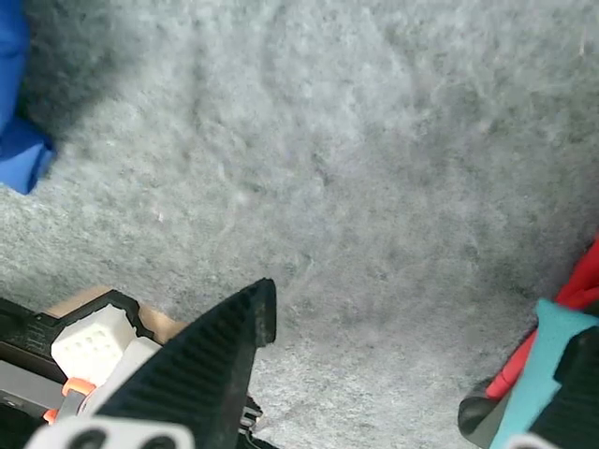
Camera-to-spot at column 306, row 378 range? -> 245 millimetres
Are the camera and the spot at column 475, row 69 less than 90 millimetres apart? True or false? -> False
If you stretched a string from the spot at column 182, row 263 straight to the spot at column 108, row 251, how long would it be? -> 39 millimetres
How far from the camera would you say the spot at column 508, row 104 is? -> 136 millimetres
